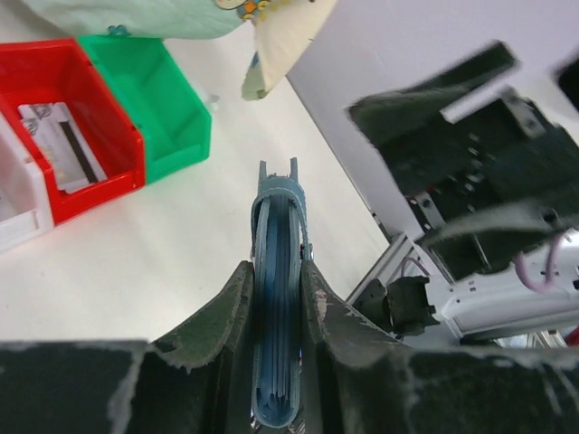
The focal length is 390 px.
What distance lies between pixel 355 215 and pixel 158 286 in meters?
0.479

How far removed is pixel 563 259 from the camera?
420mm

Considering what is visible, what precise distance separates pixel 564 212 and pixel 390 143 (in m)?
0.109

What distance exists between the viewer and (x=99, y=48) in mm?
469

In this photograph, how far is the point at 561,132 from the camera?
23.7 cm

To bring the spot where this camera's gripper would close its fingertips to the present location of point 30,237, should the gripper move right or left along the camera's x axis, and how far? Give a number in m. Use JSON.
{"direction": "left", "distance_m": 0.252}

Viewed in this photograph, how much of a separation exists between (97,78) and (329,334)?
1.527 feet

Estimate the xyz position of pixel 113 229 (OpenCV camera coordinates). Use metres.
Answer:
(-0.212, 0.015, 0.465)

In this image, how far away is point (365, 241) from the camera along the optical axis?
0.827 meters

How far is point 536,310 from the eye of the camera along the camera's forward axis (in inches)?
33.50

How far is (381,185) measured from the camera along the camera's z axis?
3.054ft

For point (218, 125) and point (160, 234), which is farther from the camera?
point (218, 125)

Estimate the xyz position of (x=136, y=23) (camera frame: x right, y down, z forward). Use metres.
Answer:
(-0.181, -0.229, 0.456)

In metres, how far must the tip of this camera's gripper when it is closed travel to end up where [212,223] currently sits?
0.434

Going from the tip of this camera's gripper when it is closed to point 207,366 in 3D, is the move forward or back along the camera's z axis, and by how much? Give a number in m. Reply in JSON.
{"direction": "back", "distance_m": 0.104}

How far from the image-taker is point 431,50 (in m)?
0.767

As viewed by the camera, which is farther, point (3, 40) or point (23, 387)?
point (3, 40)

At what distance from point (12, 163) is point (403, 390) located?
434 mm

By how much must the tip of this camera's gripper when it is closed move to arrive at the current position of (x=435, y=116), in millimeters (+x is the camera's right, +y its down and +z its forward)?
(101, -86, 110)

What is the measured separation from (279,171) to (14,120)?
43.0 centimetres

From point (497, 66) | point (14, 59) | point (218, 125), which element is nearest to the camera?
point (497, 66)

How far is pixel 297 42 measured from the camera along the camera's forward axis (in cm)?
46.8

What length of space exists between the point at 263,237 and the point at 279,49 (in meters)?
0.401

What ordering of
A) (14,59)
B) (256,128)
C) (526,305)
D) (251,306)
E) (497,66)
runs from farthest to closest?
(526,305) > (256,128) > (14,59) > (497,66) > (251,306)

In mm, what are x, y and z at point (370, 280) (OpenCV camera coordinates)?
(159, 125, 772)

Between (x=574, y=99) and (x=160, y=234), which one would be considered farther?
(x=160, y=234)

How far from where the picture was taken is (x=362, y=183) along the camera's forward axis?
95.2 centimetres
